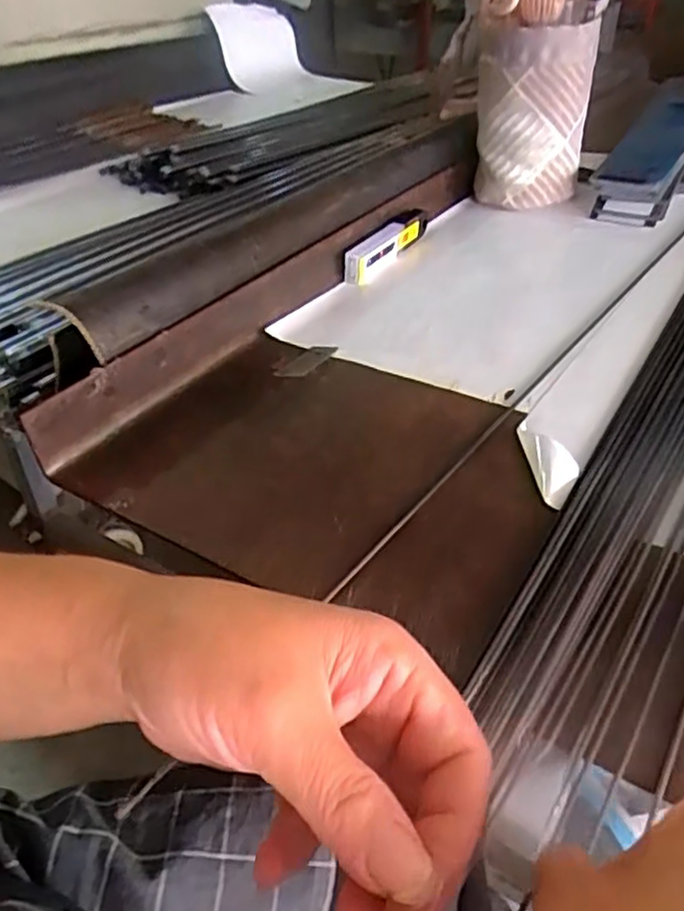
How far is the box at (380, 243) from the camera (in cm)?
56.8
